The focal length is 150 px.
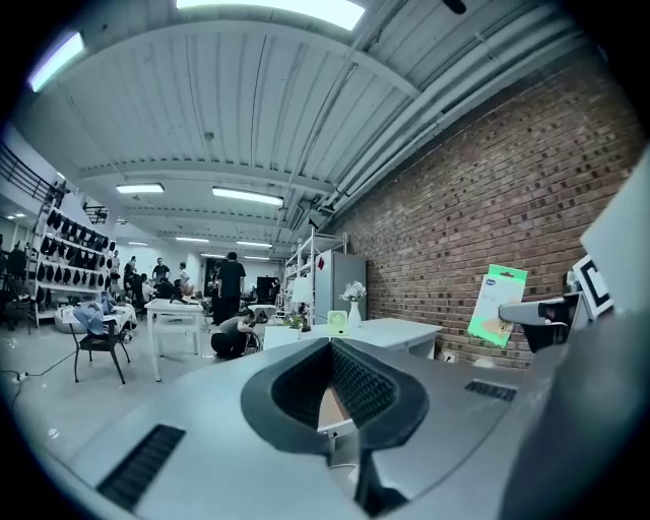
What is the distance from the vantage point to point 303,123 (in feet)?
4.647

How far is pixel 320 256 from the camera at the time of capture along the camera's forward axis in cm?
204.8

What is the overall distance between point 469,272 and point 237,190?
9.819 feet

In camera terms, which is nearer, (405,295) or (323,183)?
(405,295)

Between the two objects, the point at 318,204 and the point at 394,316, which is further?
the point at 318,204

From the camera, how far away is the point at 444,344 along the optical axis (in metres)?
1.020

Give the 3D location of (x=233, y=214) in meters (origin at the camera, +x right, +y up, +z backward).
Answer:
(-2.378, 1.162, -3.413)

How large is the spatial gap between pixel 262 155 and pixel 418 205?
213.0 cm

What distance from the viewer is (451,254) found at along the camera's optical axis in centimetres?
106.1

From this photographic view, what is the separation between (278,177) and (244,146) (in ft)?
2.233

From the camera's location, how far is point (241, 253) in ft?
13.929

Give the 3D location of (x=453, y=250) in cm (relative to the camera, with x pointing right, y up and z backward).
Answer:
(101.8, 8.7, -104.6)

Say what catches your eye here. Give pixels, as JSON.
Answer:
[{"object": "package", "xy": [497, 302]}]

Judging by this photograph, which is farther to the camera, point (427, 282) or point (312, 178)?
point (312, 178)

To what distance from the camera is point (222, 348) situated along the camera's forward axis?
159.6 centimetres

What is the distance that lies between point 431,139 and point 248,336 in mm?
3188

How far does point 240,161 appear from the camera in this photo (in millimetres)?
1889

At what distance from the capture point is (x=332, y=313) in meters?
1.000
